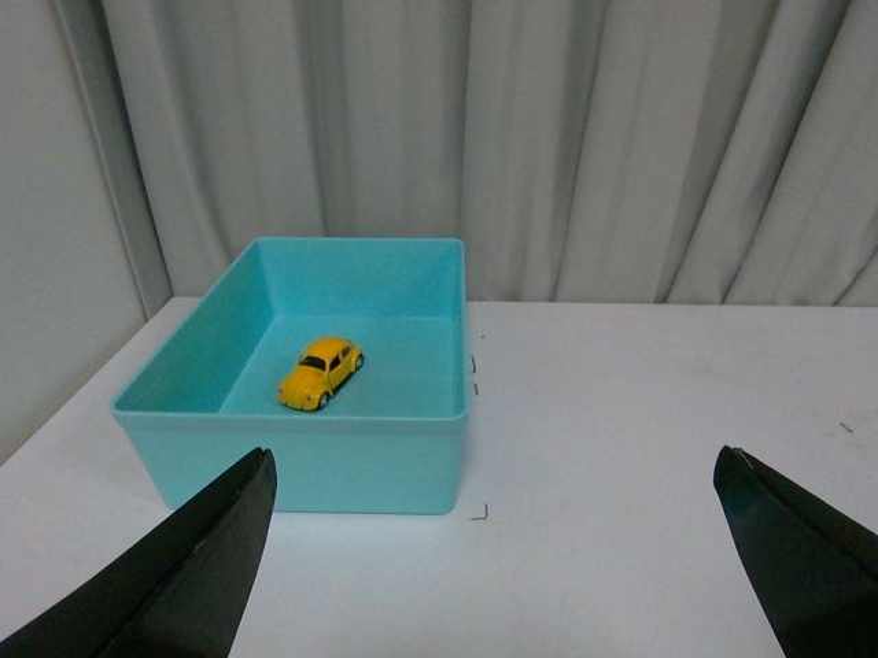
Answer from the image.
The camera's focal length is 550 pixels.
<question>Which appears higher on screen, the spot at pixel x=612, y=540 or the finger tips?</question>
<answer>the finger tips</answer>
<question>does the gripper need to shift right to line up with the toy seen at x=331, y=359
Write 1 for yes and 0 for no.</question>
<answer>0</answer>
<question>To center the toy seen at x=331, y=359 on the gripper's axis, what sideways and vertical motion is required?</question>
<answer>left by 0.109 m; down by 0.206 m</answer>
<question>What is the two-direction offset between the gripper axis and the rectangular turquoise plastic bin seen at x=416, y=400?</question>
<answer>left by 0.029 m; down by 0.245 m</answer>
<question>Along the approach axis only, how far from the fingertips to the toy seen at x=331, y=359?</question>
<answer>about 0.357 m</answer>
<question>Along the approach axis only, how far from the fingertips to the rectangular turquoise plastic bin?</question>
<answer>about 0.346 m</answer>
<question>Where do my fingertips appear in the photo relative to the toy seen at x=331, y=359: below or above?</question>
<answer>below</answer>
